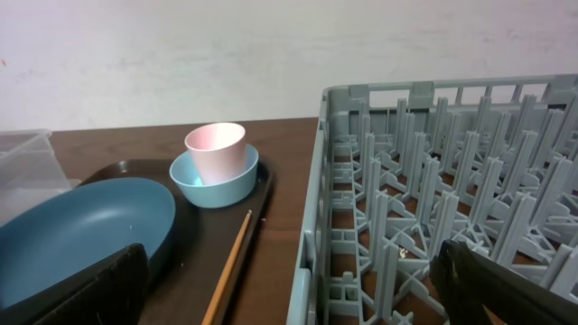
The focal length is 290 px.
1.2 inches of clearance, enough for the pink cup? Answer yes or no.
=> no
Depth reading at the pink cup? A rough figure will do.
=> 15 inches
